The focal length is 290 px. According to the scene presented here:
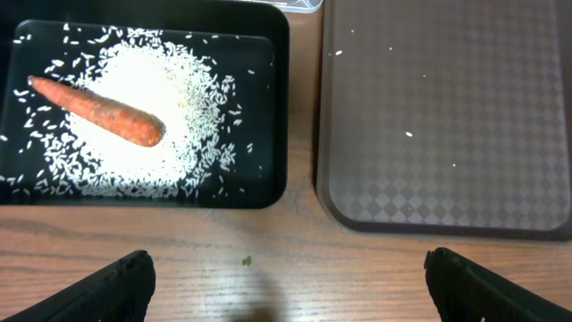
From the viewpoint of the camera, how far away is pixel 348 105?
301 millimetres

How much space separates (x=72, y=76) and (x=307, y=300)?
307 mm

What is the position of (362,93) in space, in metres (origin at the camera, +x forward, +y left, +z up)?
(0.304, -0.077, 0.071)

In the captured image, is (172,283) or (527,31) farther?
(527,31)

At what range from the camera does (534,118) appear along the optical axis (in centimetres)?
32.1

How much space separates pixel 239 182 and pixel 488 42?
322 millimetres

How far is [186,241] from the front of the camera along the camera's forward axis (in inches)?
10.53

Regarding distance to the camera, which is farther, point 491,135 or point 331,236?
point 491,135

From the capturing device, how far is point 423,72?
315mm

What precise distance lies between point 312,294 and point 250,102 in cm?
19.5

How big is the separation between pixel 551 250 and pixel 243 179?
0.332 m

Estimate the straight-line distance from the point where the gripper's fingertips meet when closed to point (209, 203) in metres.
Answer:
0.189

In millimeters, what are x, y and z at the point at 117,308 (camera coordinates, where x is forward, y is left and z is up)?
(77, 46, -39)

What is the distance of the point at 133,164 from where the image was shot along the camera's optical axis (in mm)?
268

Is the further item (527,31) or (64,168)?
(527,31)

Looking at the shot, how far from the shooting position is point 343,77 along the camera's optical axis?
305 millimetres

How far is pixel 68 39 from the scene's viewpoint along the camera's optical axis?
27.8 cm

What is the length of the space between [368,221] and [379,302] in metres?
0.078

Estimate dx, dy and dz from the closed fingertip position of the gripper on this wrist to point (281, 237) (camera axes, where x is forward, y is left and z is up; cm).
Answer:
(18.2, 0.5, -3.9)

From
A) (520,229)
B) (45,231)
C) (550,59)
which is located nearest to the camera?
(45,231)

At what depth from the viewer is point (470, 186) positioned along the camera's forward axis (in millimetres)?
302

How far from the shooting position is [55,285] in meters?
0.251

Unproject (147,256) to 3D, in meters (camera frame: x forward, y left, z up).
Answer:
(0.093, 0.045, -0.030)

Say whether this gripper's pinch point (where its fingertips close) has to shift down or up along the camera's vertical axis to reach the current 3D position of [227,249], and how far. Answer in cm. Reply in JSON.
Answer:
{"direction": "down", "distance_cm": 4.9}

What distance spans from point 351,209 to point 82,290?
248 mm

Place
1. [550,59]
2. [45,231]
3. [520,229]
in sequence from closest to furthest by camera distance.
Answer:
[45,231]
[520,229]
[550,59]

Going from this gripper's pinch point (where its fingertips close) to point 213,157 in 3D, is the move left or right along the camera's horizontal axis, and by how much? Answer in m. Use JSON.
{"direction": "left", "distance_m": 0.071}
